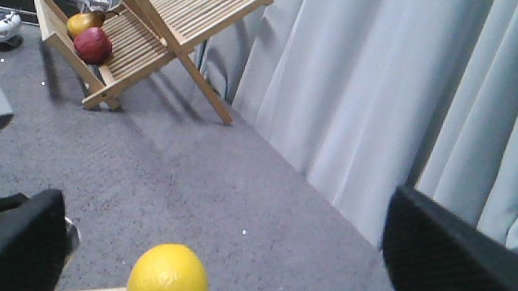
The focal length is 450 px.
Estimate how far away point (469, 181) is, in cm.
52.8
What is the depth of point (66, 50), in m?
0.763
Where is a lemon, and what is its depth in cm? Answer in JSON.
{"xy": [167, 284], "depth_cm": 34.0}
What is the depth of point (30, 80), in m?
0.853
